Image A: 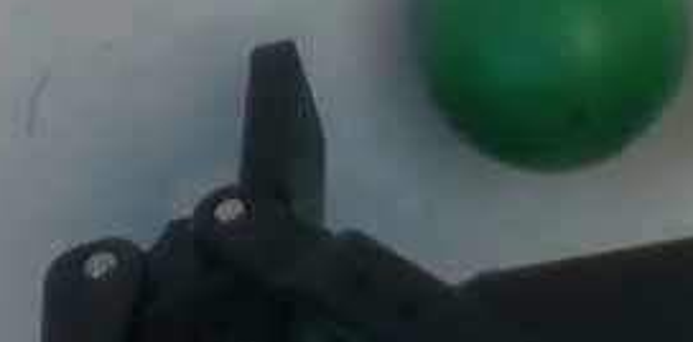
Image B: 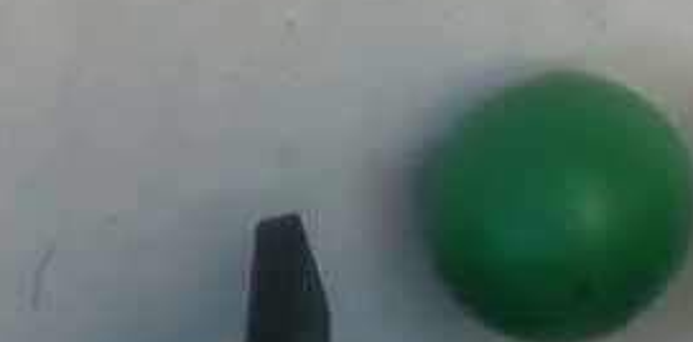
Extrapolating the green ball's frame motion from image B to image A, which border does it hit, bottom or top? top
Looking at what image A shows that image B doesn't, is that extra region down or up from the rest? down
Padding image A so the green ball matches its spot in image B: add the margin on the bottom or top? top
